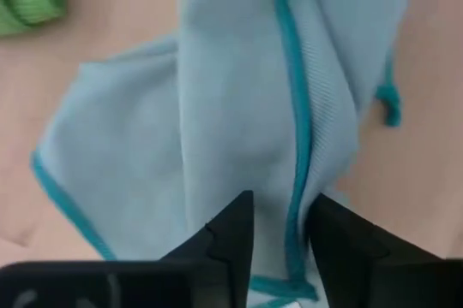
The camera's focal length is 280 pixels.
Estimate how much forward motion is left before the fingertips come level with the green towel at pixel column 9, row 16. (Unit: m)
Around 0.051 meters.
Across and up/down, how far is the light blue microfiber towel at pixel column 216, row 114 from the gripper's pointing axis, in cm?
2.7 centimeters to the left / 3.2 centimeters up.
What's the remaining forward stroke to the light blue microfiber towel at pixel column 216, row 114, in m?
Around 0.021 meters.
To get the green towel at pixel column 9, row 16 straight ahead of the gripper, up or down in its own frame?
Up.
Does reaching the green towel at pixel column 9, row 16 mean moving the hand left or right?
Left.
